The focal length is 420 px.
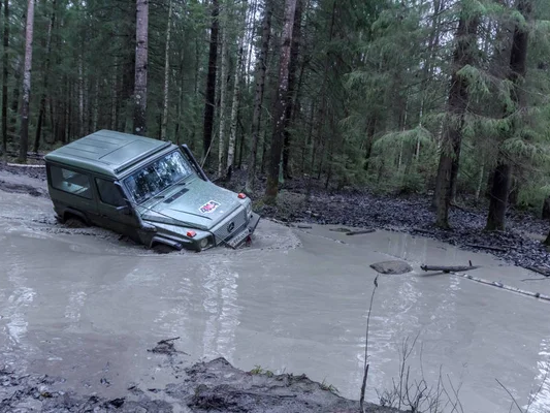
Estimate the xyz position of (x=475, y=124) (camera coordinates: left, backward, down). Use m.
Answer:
(-5.12, -10.57, -2.10)

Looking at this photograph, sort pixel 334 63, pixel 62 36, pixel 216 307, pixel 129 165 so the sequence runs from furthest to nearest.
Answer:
pixel 62 36, pixel 334 63, pixel 129 165, pixel 216 307

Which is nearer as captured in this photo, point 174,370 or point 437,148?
point 174,370

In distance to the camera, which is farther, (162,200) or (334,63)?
(334,63)

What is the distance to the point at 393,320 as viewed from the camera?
18.2 ft

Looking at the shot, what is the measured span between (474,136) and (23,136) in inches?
710

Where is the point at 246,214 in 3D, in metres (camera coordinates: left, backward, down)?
(0.58, -8.48, 0.16)

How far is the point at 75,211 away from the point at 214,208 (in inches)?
116

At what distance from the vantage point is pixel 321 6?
18663 mm

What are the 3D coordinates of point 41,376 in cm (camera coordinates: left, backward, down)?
(182, -334, 133)

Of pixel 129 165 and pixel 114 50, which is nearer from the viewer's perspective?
pixel 129 165

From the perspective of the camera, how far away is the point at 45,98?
95.5 ft

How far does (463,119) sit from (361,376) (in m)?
8.68

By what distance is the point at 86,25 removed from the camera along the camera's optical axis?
23145 mm

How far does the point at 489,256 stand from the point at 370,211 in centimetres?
711

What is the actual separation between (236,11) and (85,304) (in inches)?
574

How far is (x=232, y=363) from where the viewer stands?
3977 mm

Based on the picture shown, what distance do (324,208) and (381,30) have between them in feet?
22.1

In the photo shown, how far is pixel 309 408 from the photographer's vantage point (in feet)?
9.86

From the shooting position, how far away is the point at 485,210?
21.9 m

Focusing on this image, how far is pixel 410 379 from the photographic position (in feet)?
13.1

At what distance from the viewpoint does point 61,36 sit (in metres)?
26.9

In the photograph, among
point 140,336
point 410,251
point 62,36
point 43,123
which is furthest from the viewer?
point 43,123
